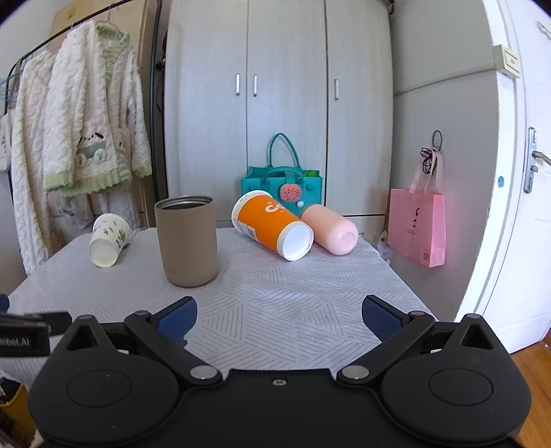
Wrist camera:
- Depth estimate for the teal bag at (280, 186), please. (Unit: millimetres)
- About 892mm
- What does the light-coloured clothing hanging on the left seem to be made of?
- It seems to be made of a soft, fluffy knit or fleece fabric.
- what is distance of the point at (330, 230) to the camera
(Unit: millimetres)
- About 387mm
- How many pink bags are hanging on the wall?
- One
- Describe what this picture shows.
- A black gripper is in front of a grey table with several rounded objects on it, in a room with tall cabinets, hanging clothes, a teal bag and a pink bag.
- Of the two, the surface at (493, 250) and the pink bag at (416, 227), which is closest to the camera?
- The surface at (493, 250)
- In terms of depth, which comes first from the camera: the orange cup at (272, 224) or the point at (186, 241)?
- The point at (186, 241)
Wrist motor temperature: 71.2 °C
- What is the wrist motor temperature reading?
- 71.2 °C
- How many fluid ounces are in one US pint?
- 16 fluid ounces
